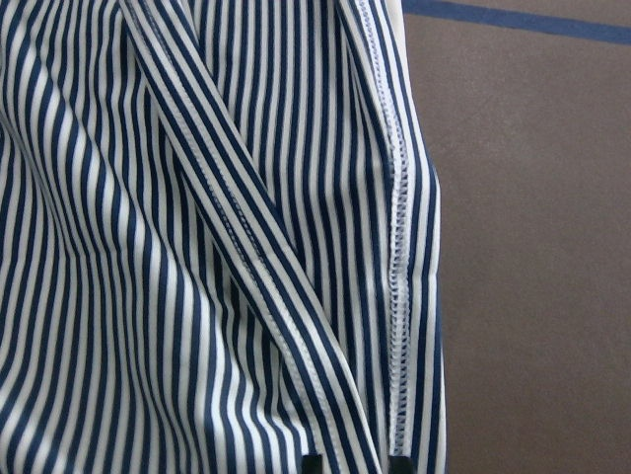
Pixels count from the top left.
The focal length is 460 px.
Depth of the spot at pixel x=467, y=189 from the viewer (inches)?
Looks like 7.7 inches.
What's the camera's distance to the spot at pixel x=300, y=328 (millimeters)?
I'd estimate 168 millimeters.
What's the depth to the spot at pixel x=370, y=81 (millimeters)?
176 millimeters from the camera.
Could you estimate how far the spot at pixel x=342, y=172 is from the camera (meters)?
Roughly 0.176 meters from the viewpoint.
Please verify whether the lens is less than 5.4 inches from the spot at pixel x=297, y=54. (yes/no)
no
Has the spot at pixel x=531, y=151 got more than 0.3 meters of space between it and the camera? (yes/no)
no
